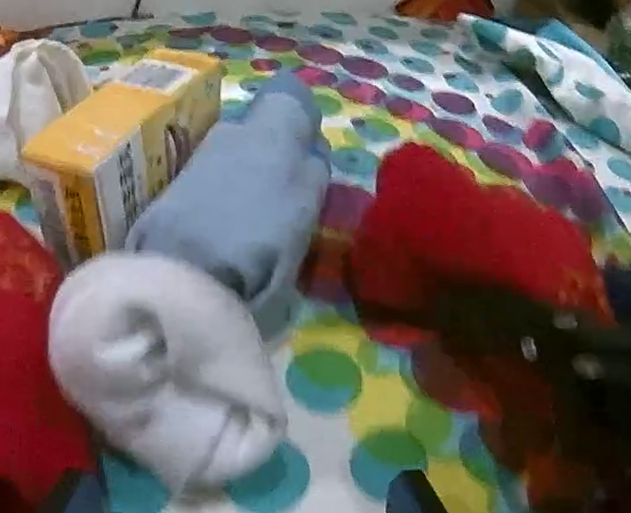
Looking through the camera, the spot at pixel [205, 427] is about 116 mm away.
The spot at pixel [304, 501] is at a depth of 139 mm.
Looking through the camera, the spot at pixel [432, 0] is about 409 mm away.
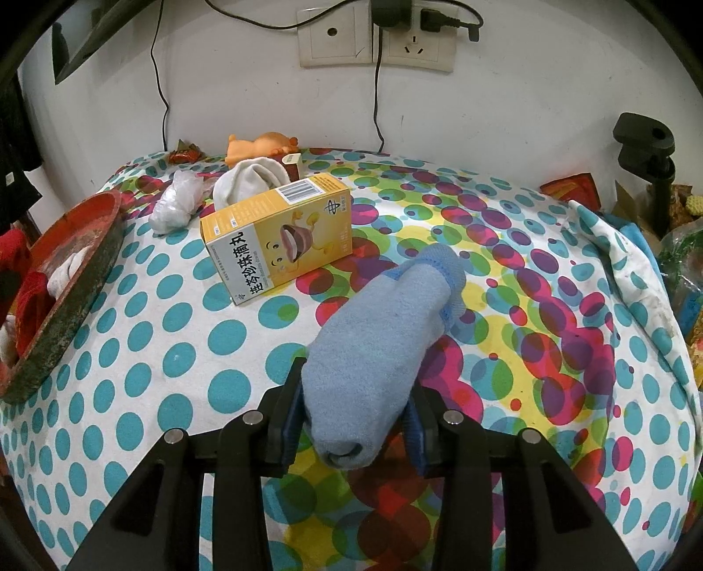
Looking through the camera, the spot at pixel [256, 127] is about 300 mm away.
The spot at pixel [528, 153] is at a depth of 229 mm.
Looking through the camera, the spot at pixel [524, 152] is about 230 mm away.
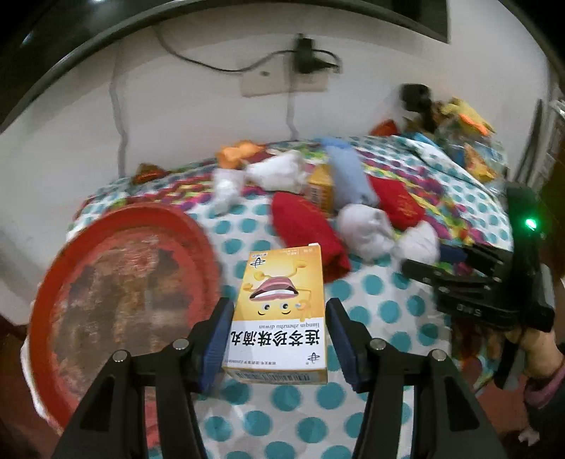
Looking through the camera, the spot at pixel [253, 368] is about 88 mm away.
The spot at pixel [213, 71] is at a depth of 283 mm.
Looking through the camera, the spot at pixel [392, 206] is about 242 mm away.
